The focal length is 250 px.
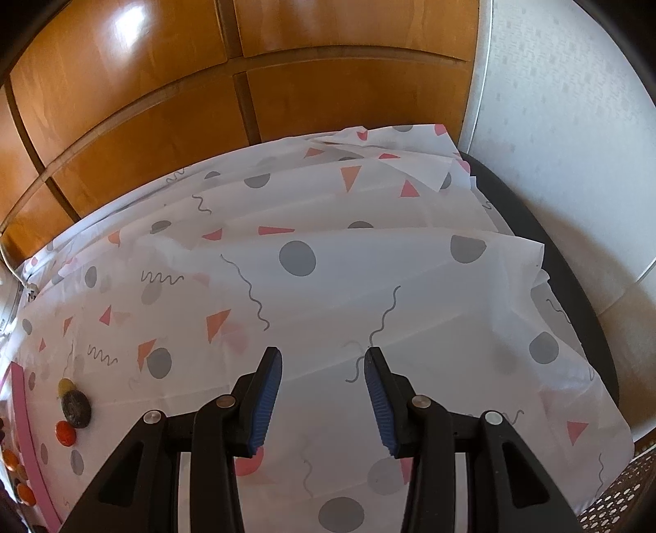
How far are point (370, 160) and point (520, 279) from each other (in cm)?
20.3

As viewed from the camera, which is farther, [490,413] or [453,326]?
[453,326]

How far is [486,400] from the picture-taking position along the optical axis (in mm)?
150

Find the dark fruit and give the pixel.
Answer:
(76, 408)

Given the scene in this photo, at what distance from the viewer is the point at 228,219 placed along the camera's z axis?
0.25 meters

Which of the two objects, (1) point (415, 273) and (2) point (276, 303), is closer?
(1) point (415, 273)

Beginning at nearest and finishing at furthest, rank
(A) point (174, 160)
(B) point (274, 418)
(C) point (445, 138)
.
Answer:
(B) point (274, 418)
(C) point (445, 138)
(A) point (174, 160)

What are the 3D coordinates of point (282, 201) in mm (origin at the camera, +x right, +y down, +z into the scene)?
(-43, -91, 257)

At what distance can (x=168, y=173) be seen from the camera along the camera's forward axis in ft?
1.02

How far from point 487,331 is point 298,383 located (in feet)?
0.52

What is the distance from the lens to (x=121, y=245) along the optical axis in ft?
0.79

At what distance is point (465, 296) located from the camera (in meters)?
0.18

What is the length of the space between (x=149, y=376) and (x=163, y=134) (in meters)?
0.32

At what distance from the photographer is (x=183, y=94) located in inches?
8.81

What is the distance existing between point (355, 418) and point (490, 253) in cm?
15.6

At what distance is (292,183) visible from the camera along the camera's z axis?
25.3 cm

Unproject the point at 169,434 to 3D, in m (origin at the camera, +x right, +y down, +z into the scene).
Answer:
(-0.050, 0.049, 0.061)

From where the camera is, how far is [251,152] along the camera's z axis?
31.9 cm
